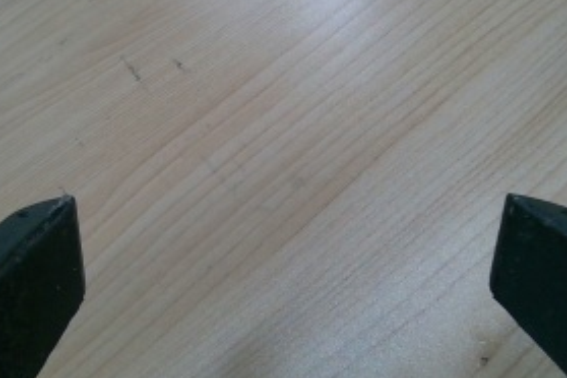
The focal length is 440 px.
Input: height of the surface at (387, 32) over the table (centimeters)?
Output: 0.0 cm
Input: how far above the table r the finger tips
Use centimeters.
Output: 4.8 cm
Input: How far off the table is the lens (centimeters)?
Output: 14.6 cm
